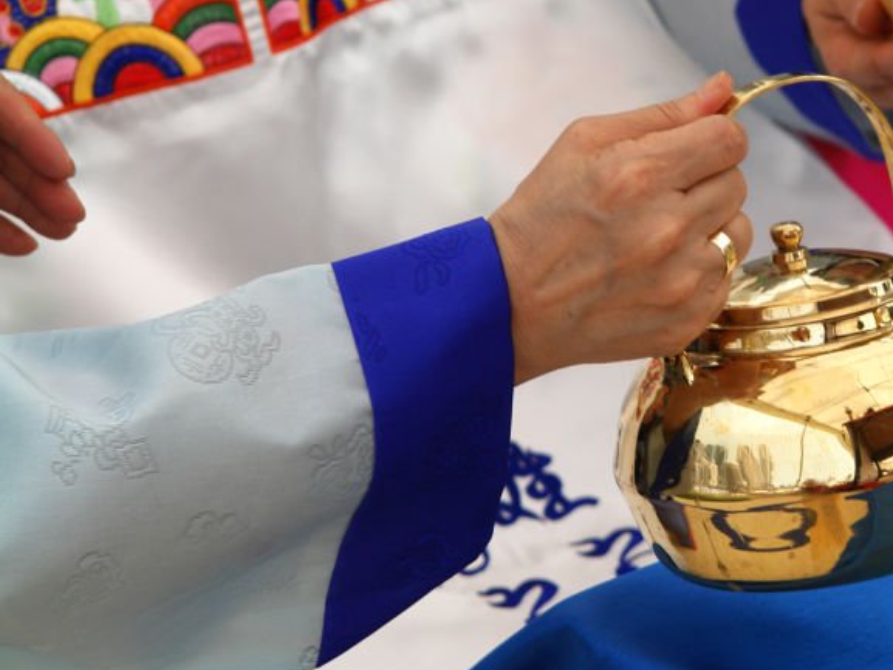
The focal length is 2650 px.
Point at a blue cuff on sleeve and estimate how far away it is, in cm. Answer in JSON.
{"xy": [423, 421], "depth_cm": 106.6}
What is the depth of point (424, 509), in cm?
108.8
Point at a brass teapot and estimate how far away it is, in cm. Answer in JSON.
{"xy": [821, 412], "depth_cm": 100.3}
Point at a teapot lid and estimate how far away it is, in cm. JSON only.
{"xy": [811, 299], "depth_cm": 102.6}
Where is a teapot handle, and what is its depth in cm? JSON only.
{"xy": [879, 135], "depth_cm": 108.4}
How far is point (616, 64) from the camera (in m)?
1.584
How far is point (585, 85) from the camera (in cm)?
155.8
